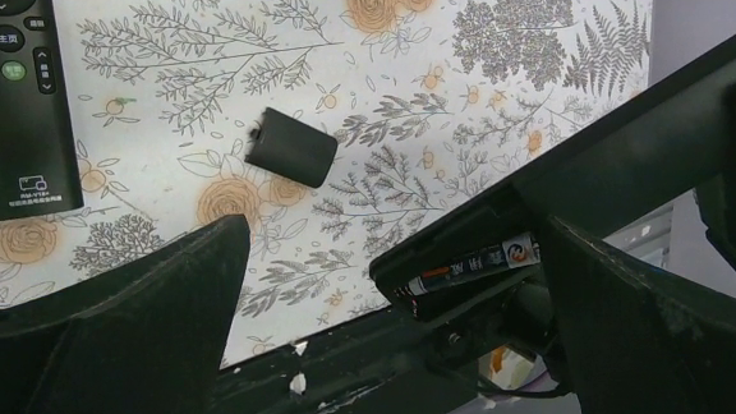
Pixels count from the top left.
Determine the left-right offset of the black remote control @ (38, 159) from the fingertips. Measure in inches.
Left by 7.0 inches
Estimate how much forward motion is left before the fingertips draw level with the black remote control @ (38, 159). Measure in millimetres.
77 millimetres
